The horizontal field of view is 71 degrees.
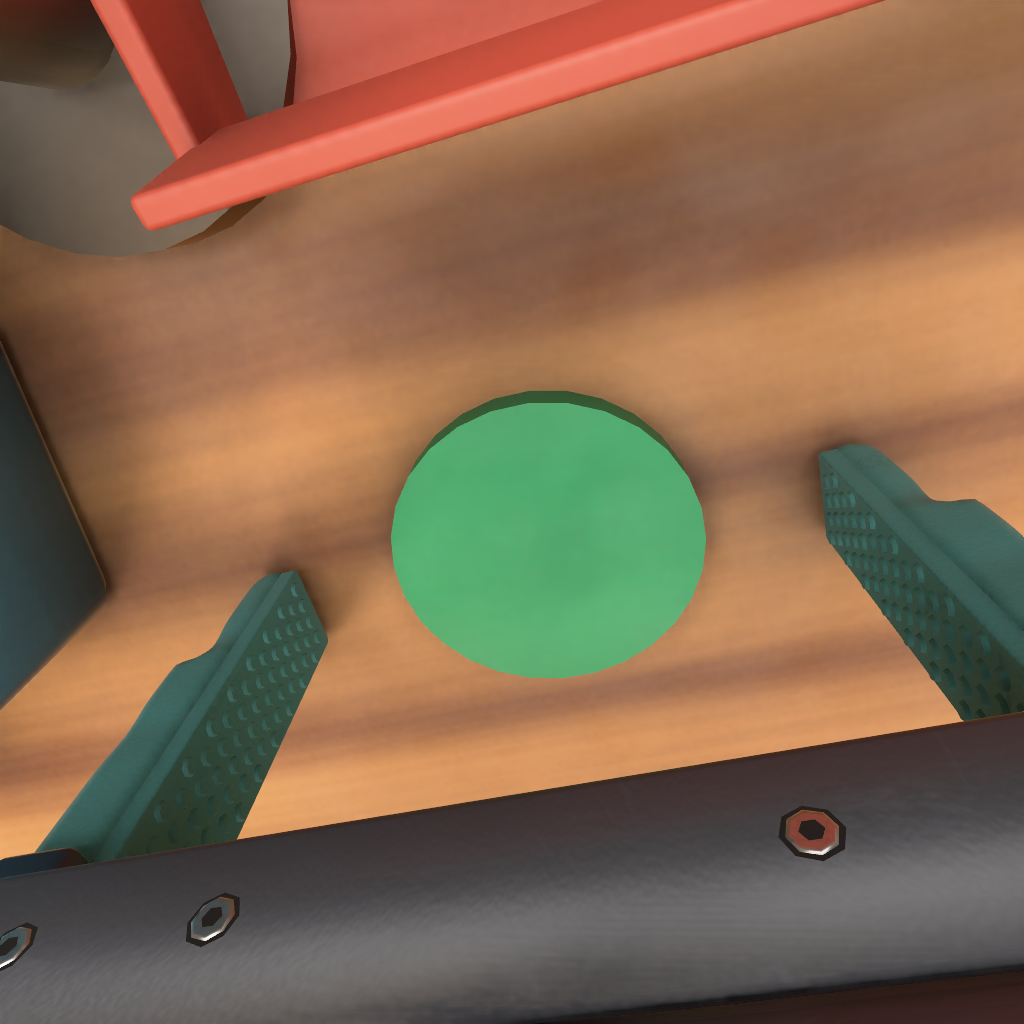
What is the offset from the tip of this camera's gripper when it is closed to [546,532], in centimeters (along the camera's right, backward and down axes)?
(-0.2, 0.9, -0.5)

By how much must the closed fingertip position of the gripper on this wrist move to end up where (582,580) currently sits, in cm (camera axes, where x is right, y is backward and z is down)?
(0.6, 0.5, 0.5)

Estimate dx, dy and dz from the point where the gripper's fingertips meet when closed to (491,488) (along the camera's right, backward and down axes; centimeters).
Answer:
(-1.3, 1.3, -1.4)

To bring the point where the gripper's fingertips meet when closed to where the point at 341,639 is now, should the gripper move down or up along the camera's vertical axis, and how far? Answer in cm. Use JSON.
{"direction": "down", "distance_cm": 2.1}

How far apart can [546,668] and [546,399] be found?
0.061 metres

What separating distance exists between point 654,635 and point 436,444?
0.204ft

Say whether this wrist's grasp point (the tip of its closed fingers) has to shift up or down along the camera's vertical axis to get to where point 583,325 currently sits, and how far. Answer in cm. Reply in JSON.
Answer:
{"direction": "up", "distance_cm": 4.4}

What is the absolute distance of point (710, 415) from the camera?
13.9 centimetres

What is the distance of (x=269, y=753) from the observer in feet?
0.428

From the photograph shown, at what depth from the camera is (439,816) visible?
0.065m

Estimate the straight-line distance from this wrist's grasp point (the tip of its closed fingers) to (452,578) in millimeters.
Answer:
22

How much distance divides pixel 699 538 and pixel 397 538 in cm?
6.1

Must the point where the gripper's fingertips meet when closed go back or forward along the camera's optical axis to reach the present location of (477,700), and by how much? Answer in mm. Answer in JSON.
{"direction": "forward", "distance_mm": 21}

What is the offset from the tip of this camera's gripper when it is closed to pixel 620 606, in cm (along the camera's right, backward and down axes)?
(1.4, 0.2, 1.1)

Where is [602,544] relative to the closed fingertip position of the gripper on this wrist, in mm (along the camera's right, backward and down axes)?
(9, 8, -2)

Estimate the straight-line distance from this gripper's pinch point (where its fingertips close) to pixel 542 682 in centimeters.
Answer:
3.6

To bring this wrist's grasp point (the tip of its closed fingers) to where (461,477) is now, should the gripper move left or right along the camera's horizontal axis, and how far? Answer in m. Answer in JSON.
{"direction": "left", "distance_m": 0.019}

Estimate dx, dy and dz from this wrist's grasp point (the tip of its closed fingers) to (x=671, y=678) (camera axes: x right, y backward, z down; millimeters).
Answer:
(29, -15, 30)

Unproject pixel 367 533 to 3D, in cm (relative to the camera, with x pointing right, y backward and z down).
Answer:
(-3.1, -15.4, 0.5)

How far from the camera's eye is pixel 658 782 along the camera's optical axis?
62mm
